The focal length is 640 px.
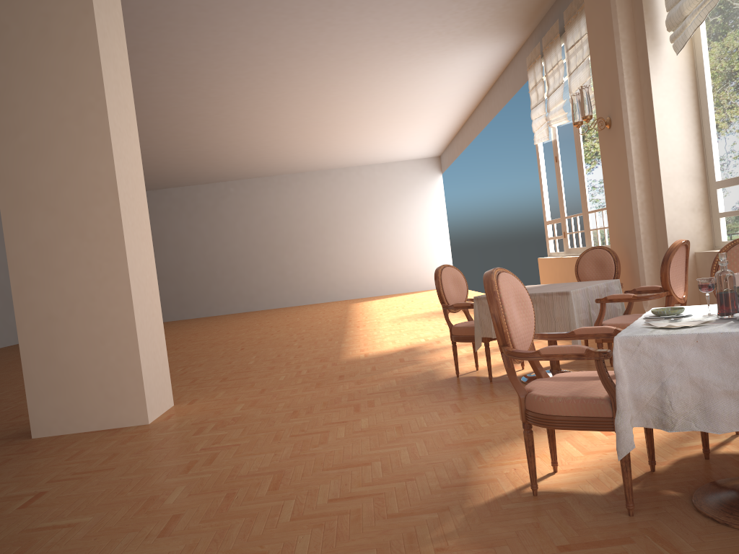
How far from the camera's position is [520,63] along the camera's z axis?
9.84m

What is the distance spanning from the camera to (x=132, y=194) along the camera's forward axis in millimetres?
5124

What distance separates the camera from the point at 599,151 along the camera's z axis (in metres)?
6.98

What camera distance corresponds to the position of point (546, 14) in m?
8.40

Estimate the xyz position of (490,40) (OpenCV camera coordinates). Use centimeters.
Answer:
(174, -352, 924)

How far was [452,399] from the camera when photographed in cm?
447

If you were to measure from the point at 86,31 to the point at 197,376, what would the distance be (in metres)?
3.74

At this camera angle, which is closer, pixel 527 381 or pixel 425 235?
pixel 527 381

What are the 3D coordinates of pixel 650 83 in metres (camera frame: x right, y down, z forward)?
(2.16, -1.55, 4.91)

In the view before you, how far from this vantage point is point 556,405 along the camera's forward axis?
240cm

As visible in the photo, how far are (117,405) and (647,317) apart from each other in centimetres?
393

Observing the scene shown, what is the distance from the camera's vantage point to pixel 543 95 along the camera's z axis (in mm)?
8497

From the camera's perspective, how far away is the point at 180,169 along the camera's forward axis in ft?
53.8

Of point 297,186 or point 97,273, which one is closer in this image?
point 97,273

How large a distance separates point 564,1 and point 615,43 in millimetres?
3019

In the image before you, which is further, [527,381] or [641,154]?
[641,154]

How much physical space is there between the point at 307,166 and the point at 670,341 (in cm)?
1705

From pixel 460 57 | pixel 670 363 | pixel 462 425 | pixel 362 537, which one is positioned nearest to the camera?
pixel 670 363

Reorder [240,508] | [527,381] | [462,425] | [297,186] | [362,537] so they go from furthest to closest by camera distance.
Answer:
[297,186], [527,381], [462,425], [240,508], [362,537]

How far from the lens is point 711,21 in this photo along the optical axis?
15.2 ft

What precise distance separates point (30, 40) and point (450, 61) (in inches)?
263

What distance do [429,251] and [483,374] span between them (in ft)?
47.4

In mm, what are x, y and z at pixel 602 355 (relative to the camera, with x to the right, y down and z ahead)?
(833, 252, 2289)
